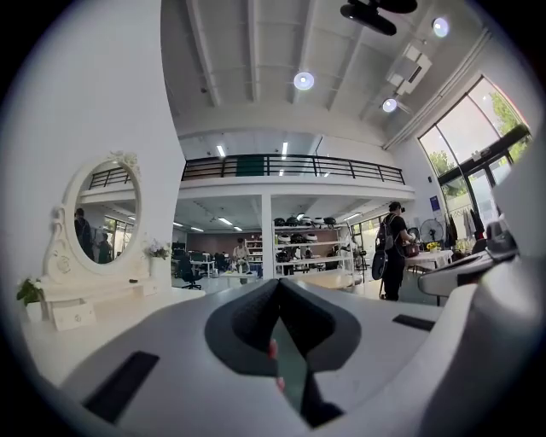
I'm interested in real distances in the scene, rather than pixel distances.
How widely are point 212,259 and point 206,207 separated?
259.1 centimetres

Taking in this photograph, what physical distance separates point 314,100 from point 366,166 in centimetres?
291.1

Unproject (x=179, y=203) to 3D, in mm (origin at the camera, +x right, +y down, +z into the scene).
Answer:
(-2930, -438, 3384)

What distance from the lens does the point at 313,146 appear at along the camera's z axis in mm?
4732

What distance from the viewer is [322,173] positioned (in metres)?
3.466

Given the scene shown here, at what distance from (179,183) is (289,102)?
4654mm

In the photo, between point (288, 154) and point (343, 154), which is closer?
point (288, 154)

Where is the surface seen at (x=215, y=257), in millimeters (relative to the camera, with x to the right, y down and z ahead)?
(-2673, 1753, 5273)

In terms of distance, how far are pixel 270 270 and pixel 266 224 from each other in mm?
1039

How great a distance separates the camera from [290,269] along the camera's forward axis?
4.110m

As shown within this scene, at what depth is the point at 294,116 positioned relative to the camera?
12.163 ft

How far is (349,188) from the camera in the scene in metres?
3.209

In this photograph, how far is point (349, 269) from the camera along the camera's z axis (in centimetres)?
334.9

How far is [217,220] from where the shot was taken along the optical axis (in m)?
5.032

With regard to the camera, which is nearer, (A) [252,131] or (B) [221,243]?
(A) [252,131]

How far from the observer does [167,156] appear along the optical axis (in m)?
0.915

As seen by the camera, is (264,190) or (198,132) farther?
(198,132)
